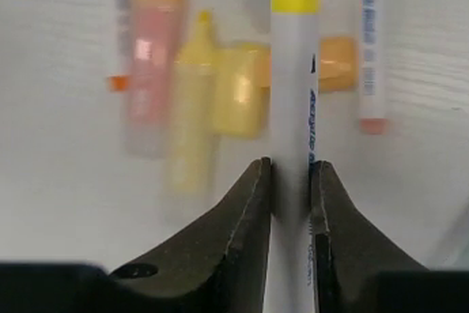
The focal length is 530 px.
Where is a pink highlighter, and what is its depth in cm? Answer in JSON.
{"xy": [150, 67], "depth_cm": 25.4}
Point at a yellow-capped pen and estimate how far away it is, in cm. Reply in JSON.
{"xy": [295, 53], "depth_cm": 13.9}
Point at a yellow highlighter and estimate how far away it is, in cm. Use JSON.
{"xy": [190, 128], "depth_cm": 24.9}
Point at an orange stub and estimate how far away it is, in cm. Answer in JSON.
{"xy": [336, 60], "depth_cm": 23.4}
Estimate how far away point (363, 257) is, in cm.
8.2
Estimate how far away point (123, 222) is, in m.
0.269
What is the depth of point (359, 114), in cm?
23.9
